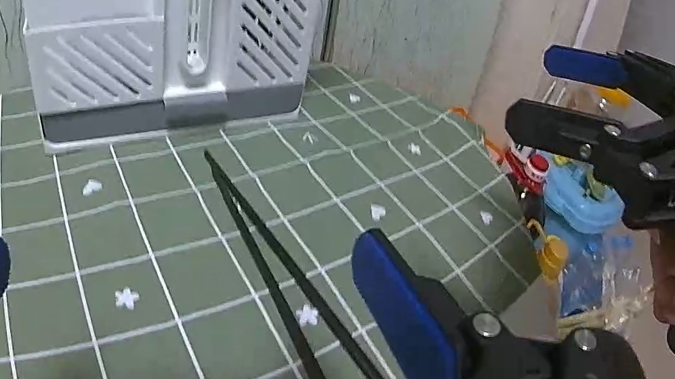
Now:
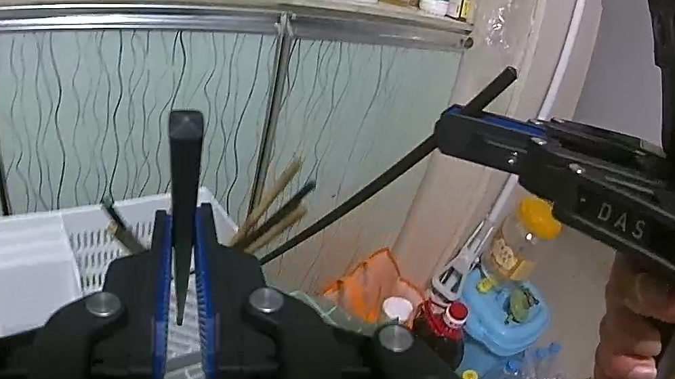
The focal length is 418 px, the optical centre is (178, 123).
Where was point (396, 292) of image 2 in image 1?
hidden
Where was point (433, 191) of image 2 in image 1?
[504, 52]
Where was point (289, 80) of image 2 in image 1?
out of view
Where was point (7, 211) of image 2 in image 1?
hidden
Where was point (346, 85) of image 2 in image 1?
out of view
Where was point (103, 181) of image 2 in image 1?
hidden
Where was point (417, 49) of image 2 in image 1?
out of view
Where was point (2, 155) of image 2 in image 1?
out of view
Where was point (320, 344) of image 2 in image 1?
on the gripper
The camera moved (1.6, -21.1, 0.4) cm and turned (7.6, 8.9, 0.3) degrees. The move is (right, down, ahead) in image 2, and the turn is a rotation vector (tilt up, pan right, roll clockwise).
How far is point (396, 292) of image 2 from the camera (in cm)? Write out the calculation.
Same point in image 1: hidden, so can't triangulate
Depth by eye: about 75.4 cm
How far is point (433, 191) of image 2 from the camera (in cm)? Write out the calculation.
Same point in image 1: (504, 52)
Lens distortion: too large to triangulate
Depth by eye: about 81.2 cm
